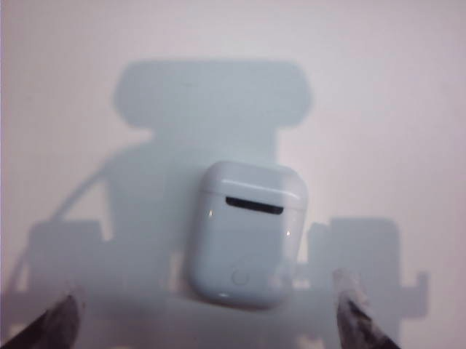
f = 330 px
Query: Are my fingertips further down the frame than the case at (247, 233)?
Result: Yes.
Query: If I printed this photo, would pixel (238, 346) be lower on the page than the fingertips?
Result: Yes.
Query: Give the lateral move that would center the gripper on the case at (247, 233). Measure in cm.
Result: 1.2 centimetres right.
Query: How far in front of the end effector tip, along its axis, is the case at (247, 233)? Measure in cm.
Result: Around 3.1 centimetres.
